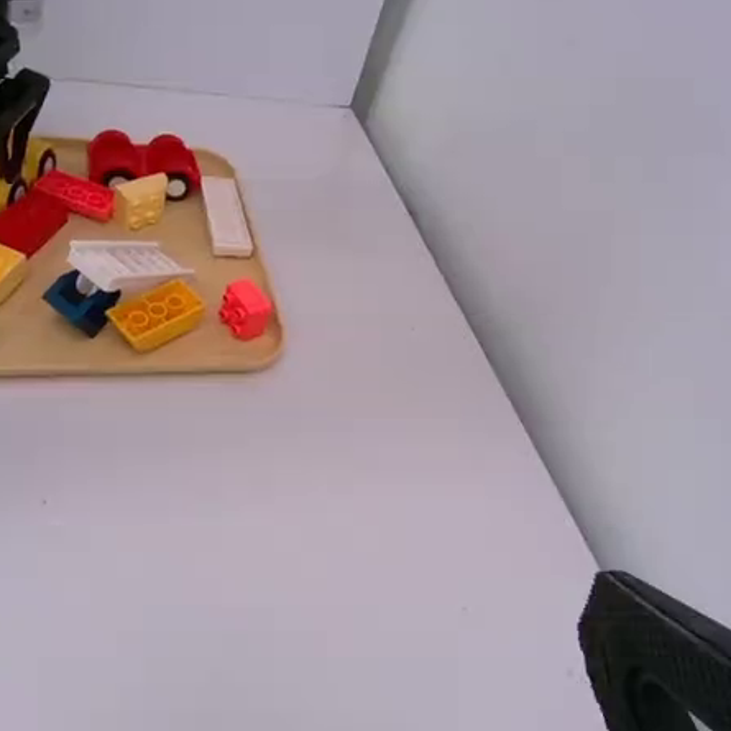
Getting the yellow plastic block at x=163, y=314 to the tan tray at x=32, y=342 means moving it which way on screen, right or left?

Left.

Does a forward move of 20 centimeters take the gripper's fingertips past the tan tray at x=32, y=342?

No.

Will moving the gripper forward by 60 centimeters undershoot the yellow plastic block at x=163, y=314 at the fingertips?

No.

